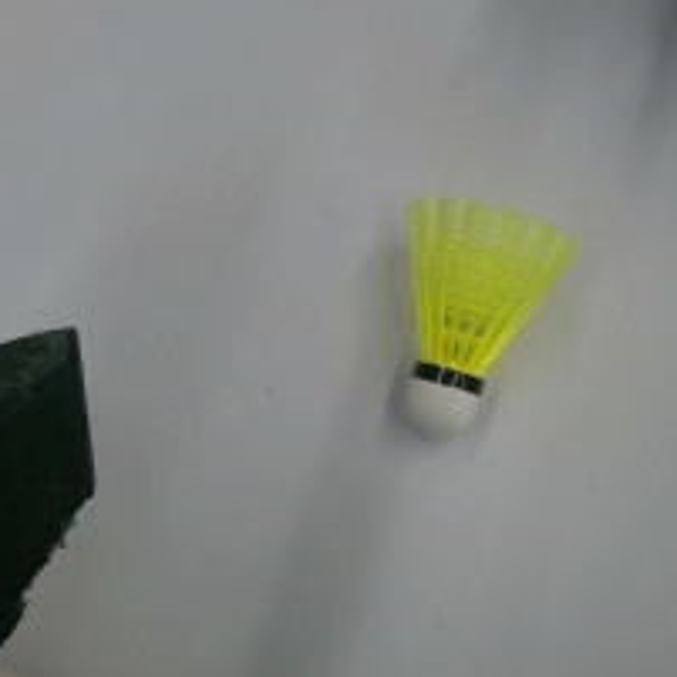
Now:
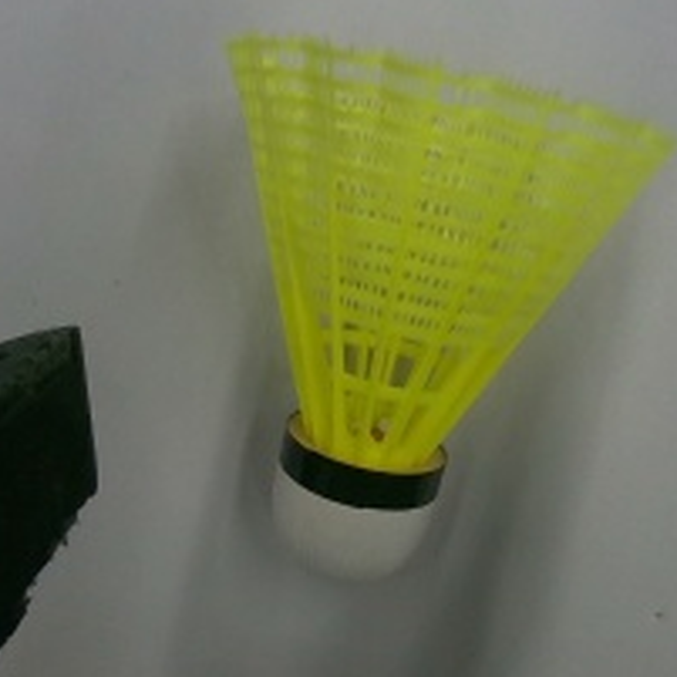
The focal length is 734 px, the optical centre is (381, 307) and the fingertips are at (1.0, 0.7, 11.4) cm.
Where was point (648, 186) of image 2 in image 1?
[572, 264]
